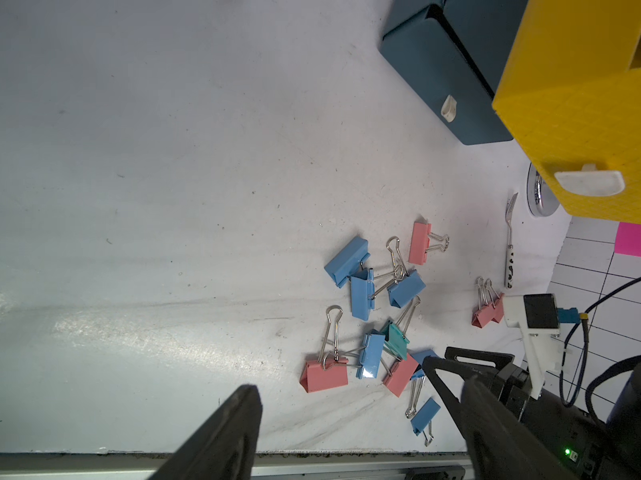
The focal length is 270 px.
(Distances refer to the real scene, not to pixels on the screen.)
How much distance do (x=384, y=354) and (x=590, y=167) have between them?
288mm

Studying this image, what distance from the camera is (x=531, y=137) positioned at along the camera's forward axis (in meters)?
0.160

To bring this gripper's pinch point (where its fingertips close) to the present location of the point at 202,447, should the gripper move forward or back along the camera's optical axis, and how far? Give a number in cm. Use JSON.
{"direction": "back", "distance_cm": 2.5}

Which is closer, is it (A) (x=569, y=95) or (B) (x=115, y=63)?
(A) (x=569, y=95)

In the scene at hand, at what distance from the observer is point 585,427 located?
19.1 centimetres

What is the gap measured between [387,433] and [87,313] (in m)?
0.382

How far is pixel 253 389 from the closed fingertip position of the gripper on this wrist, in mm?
34

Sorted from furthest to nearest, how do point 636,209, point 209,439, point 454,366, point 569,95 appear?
point 454,366 > point 636,209 > point 569,95 > point 209,439

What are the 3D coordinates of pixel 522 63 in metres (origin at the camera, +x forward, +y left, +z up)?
(0.136, -0.111, 0.091)

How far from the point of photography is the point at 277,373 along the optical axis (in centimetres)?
27.6

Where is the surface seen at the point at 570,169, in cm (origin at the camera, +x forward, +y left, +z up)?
(17.0, -17.6, 4.7)

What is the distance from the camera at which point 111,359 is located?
0.684 ft

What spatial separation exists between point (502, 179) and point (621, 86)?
39.2 centimetres

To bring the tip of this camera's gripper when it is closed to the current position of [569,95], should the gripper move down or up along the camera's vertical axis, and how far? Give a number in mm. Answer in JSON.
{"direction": "up", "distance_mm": 118}

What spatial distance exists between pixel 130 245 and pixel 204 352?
0.097m

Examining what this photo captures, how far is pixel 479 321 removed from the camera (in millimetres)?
443

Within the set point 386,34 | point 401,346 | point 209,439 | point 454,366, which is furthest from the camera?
point 401,346

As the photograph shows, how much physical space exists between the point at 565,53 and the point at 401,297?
0.264m

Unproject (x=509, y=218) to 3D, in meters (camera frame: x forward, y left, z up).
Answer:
(0.471, -0.358, 0.038)

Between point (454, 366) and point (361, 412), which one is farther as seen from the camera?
point (361, 412)

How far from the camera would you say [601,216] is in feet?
0.695

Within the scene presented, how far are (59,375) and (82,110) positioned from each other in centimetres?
15.8

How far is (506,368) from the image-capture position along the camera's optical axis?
0.259 metres

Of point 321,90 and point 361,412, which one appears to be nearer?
point 321,90

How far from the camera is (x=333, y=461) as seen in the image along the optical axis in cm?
33.3

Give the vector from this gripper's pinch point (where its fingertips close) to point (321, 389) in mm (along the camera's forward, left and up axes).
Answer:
(190, 9, -96)

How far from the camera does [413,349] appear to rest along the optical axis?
1.263 feet
